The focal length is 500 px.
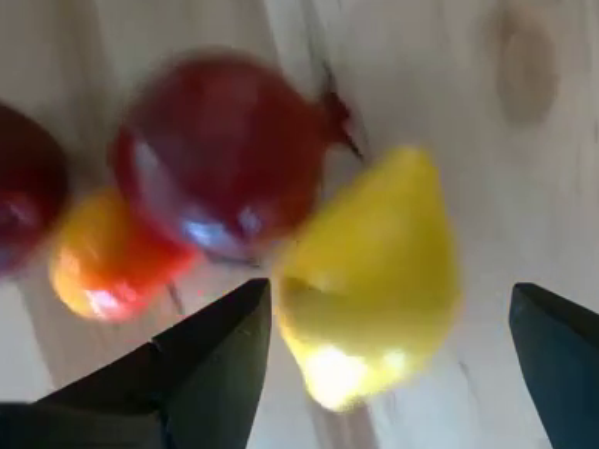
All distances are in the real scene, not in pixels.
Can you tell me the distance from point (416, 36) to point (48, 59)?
9.9cm

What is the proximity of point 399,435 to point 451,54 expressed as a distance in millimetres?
112

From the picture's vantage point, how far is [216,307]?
0.093 metres

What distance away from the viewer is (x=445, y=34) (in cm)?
13.3

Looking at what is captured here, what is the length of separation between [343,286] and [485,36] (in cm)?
8.1

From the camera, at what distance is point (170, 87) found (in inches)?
4.07

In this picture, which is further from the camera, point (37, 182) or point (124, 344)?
point (124, 344)

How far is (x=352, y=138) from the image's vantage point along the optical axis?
0.452 feet

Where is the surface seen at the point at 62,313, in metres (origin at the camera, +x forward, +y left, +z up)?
(0.149, 0.067, -0.026)

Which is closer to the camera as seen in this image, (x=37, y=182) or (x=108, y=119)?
(x=37, y=182)

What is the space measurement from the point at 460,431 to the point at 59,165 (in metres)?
0.132

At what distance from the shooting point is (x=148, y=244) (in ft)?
0.403

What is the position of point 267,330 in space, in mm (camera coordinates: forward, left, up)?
(102, 6, -21)

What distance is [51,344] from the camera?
0.151 metres

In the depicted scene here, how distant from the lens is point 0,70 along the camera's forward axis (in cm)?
14.2

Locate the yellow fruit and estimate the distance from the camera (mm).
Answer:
(365, 292), 105 mm

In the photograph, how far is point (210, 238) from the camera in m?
0.106

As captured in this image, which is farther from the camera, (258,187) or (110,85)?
(110,85)
